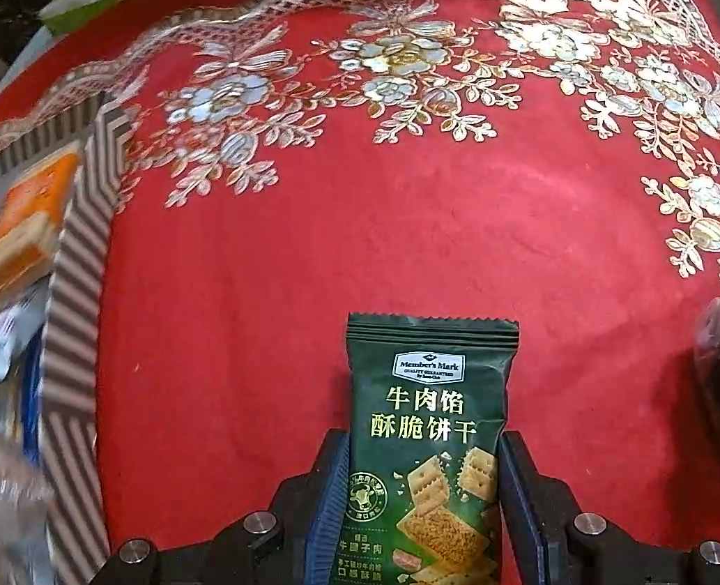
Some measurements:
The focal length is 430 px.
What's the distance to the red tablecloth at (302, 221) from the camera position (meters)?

0.184 m

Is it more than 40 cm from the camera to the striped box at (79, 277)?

no

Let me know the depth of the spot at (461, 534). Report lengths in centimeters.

9.8 cm

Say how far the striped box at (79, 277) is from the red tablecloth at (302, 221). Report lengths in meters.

0.105 m

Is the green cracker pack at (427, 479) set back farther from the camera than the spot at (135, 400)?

no

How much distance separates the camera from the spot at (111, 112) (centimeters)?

19.9 cm

